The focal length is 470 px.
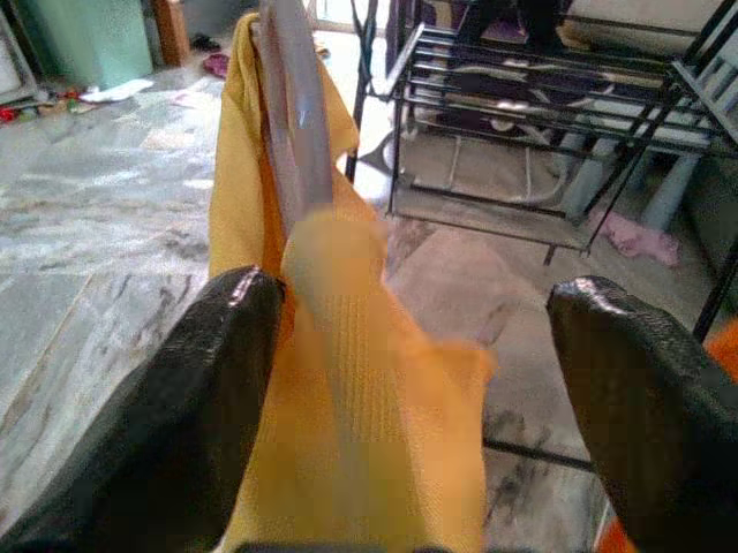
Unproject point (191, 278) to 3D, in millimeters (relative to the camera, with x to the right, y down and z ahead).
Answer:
(-411, 16, 1071)

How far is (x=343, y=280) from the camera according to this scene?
0.306ft

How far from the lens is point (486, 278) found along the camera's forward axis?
112.5 cm

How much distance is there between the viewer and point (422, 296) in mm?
1073

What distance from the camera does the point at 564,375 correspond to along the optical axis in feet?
0.315

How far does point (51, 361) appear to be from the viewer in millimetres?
896

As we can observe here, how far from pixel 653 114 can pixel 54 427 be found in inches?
50.90

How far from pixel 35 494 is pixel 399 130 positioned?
1.005m

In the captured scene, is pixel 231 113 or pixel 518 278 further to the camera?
pixel 518 278

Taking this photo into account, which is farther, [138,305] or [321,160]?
[138,305]

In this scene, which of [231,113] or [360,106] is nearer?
[231,113]

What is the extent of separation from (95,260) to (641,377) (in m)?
1.236

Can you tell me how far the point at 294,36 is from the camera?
0.401 ft

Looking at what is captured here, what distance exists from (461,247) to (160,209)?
0.810 meters

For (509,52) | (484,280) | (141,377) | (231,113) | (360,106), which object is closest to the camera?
(141,377)

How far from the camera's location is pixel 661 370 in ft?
0.213

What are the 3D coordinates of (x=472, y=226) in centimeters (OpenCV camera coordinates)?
(27.6, -12.1, 125.4)

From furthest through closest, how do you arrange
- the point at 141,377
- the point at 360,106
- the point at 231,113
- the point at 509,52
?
1. the point at 509,52
2. the point at 360,106
3. the point at 231,113
4. the point at 141,377

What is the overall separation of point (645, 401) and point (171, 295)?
107.8cm

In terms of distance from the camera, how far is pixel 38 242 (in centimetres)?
112.5

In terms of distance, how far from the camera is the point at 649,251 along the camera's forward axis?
4.000 feet

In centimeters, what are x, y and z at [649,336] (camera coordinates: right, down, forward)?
(4.2, 1.0, 7.0)
